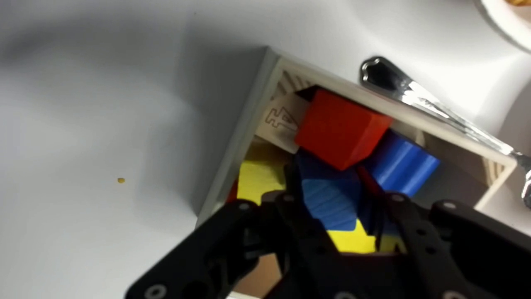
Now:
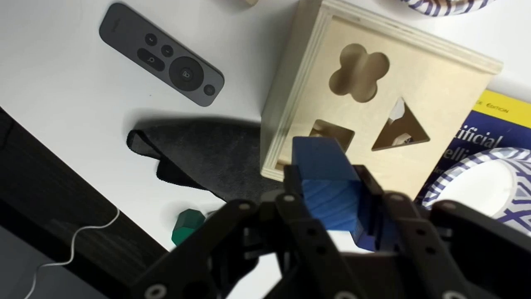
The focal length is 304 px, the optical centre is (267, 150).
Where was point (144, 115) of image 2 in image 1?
out of view
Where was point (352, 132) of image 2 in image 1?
out of view
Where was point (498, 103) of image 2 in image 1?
out of view
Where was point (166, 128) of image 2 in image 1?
out of view
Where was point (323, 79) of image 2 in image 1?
out of view
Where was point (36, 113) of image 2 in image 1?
out of view
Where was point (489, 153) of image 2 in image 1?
out of view
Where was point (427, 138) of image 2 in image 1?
out of view
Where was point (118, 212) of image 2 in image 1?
out of view
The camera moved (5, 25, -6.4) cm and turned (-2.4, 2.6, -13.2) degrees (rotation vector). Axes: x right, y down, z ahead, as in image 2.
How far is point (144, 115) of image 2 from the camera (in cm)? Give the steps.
In image 1: out of view, so can't triangulate
Depth: about 37.3 cm
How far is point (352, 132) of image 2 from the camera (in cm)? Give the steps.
In image 1: out of view, so can't triangulate
Depth: about 25.3 cm
